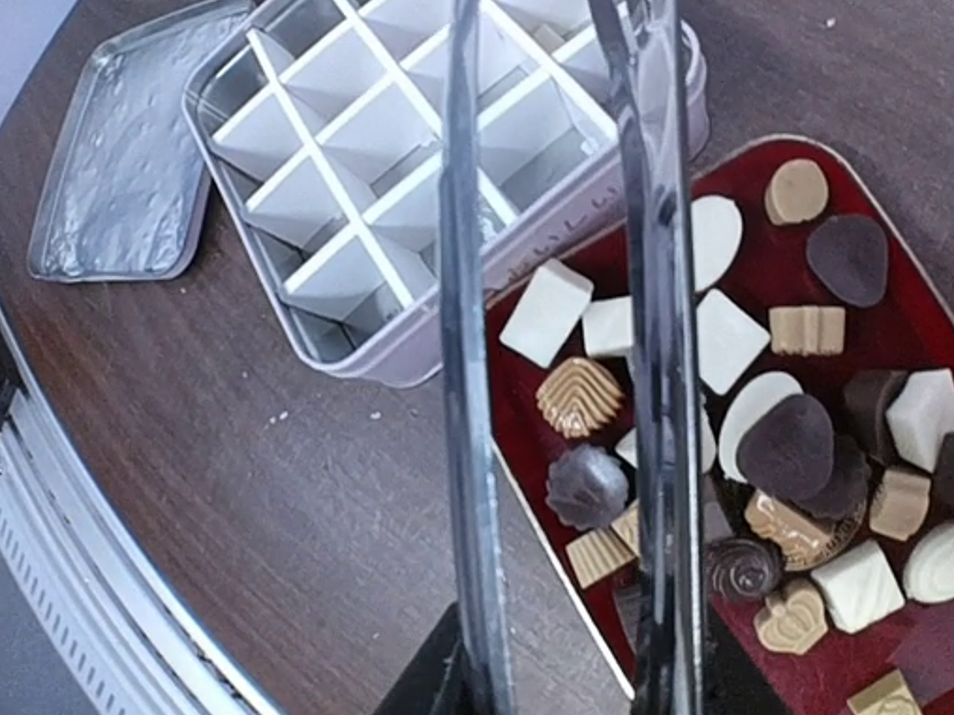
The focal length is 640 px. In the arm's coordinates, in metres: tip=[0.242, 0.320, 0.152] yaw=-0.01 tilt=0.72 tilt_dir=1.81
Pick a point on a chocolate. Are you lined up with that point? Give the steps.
Chocolate: pixel (847, 248)
Going straight down, the gripper lands at: (664, 533)
Gap right in the picture ~ 0.073 m
Gap up in the picture ~ 0.097 m
Picture right, in the arm's axes = (cos(yaw), sin(yaw)) = (cos(-0.01), sin(-0.01)) = (1.000, -0.010)
Picture up, in the arm's axes = (-sin(yaw), cos(yaw)) = (0.010, 1.000)
Move = gap right * picture right + gap up * picture up = 0.073 * (1.000, -0.010) + 0.097 * (0.010, 1.000) = (0.074, 0.096) m
New position = tip + move = (0.242, 0.320) + (0.074, 0.096) = (0.316, 0.416) m
Distance to move = sqrt(0.074**2 + 0.096**2) = 0.121 m
Lined up (within 0.02 m)? 0.121 >= 0.02, so no
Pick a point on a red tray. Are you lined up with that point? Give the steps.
Red tray: pixel (909, 333)
Going straight down, the gripper lands at: (664, 533)
Gap right in the picture ~ 0.096 m
Gap up in the picture ~ 0.067 m
Picture right, in the arm's axes = (cos(yaw), sin(yaw)) = (cos(-0.01), sin(-0.01)) = (1.000, -0.010)
Picture up, in the arm's axes = (-sin(yaw), cos(yaw)) = (0.010, 1.000)
Move = gap right * picture right + gap up * picture up = 0.096 * (1.000, -0.010) + 0.067 * (0.010, 1.000) = (0.097, 0.066) m
New position = tip + move = (0.242, 0.320) + (0.097, 0.066) = (0.339, 0.386) m
Distance to move = sqrt(0.097**2 + 0.066**2) = 0.117 m
Lined up (within 0.02 m)? 0.117 >= 0.02, so no
